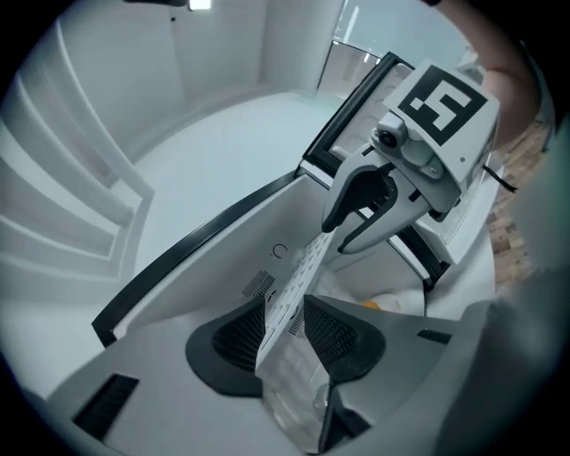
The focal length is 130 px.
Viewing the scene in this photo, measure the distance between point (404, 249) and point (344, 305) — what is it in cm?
29.5

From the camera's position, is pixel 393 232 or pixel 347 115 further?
pixel 347 115

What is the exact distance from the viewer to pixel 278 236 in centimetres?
41.5

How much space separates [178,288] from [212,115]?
1.652 meters

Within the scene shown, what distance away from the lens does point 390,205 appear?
104mm

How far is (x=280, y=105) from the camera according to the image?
129.4 centimetres

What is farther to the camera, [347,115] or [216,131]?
[216,131]

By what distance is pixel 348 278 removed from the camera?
37.7 cm

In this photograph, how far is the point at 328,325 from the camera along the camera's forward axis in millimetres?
67

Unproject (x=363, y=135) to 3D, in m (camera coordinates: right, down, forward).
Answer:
(0.161, -0.190, 0.219)

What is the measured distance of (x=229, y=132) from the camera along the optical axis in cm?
92.7

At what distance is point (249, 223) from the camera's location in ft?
0.616

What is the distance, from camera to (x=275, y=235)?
41.3 cm

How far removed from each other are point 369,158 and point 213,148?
106.7 cm

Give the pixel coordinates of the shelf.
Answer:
[298,272]

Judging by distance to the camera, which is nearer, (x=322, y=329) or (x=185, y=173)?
(x=322, y=329)

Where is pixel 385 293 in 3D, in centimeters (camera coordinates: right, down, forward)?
(29.7, 19.2, 32.3)

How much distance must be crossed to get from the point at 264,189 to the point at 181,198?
0.720m
